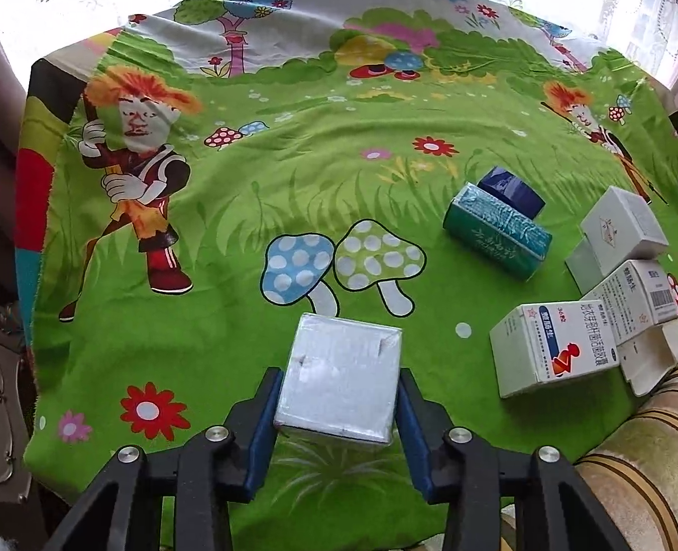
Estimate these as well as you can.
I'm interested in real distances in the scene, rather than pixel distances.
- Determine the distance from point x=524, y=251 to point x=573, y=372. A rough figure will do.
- 81mm
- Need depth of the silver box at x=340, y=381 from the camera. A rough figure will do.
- 101mm
